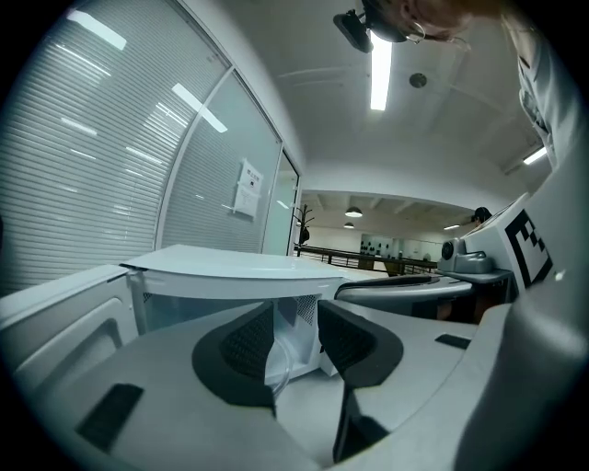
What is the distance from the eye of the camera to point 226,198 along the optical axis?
0.960 meters

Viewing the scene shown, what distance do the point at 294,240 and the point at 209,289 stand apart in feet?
7.385

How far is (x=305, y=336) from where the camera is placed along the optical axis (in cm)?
26.4

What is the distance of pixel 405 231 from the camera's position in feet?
12.555

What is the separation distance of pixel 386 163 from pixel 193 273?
113.21 inches

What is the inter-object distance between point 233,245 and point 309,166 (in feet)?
6.814

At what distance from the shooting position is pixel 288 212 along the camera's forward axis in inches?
86.18

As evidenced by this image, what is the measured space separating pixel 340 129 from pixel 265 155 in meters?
1.754

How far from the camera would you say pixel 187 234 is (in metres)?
0.700

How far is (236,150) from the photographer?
0.961 meters

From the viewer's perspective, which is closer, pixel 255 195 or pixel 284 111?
pixel 255 195

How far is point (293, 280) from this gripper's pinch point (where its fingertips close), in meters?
0.102

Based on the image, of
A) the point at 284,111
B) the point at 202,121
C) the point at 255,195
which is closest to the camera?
the point at 202,121

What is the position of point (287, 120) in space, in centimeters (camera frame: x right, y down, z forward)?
(-11.6, -158.4, 161.7)

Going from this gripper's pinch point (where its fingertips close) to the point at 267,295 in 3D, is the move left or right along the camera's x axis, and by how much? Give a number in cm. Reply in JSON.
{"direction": "left", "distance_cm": 4.9}

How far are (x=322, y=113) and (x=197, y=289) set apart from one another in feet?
8.950

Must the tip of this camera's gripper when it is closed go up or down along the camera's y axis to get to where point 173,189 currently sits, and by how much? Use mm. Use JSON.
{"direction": "up", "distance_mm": 297}

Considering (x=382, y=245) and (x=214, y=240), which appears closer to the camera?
(x=214, y=240)

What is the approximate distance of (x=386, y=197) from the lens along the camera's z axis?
6.881ft

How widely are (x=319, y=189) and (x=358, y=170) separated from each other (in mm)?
767

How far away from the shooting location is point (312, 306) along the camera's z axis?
0.263m

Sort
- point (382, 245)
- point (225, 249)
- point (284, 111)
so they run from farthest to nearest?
point (382, 245)
point (284, 111)
point (225, 249)

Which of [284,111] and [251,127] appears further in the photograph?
[284,111]

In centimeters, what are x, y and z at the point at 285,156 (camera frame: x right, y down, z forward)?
(-14.7, -112.3, 184.6)

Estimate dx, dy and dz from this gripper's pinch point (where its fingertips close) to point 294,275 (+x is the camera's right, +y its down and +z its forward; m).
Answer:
(-0.011, 0.012, 0.106)

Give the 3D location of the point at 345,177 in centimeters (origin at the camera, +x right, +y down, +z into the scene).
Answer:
(86.0, -100.2, 223.9)

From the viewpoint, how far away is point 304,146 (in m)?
2.269
